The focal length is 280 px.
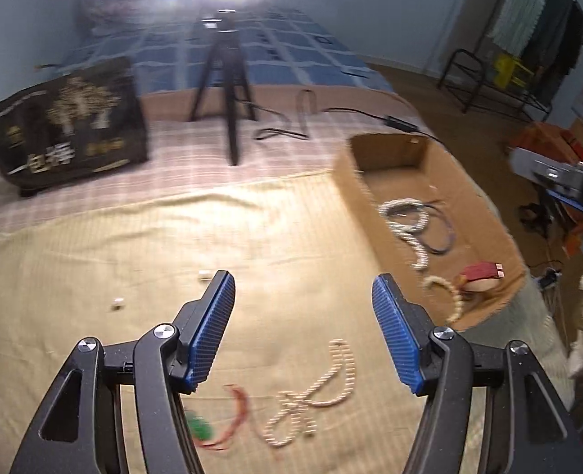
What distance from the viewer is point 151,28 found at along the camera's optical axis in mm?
688

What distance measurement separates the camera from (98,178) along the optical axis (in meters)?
0.306

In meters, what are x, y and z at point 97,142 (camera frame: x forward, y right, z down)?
(0.273, -0.248, -0.111)

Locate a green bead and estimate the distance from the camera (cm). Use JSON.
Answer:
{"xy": [199, 426], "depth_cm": 18.8}

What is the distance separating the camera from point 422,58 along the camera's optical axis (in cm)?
161.3

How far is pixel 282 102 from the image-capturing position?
46.6cm

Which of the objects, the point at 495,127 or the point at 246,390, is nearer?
the point at 246,390

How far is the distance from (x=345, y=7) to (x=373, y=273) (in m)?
1.687

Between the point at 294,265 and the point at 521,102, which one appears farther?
the point at 521,102

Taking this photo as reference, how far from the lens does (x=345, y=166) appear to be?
1.057 ft

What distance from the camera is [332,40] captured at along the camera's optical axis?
844 mm

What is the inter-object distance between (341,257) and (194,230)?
165mm

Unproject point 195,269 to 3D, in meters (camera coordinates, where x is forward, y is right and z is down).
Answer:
(0.269, -0.097, 0.034)

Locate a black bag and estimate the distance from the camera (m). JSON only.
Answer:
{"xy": [70, 125], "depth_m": 0.239}

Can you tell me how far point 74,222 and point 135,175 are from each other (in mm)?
106

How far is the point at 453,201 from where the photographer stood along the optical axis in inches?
14.17

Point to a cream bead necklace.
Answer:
(314, 400)

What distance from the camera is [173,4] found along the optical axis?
25.94 inches

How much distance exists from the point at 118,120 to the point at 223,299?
29.7cm
